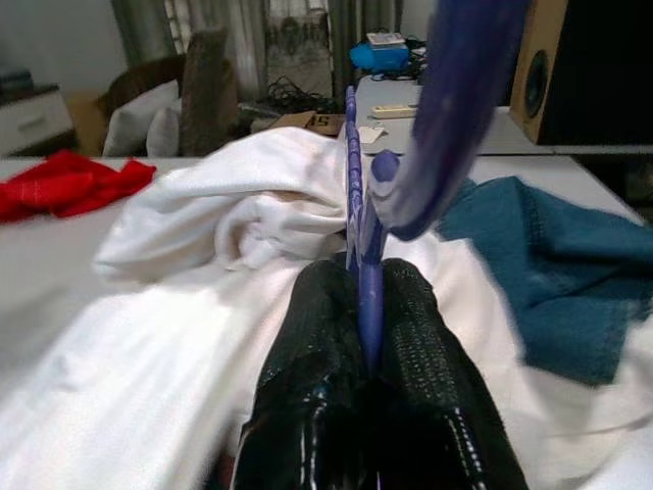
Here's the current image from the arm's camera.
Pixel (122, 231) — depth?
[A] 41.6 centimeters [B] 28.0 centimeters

B

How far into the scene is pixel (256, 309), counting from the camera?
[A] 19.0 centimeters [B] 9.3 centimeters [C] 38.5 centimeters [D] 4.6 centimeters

A

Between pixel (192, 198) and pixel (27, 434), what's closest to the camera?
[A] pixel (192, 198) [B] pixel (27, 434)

B

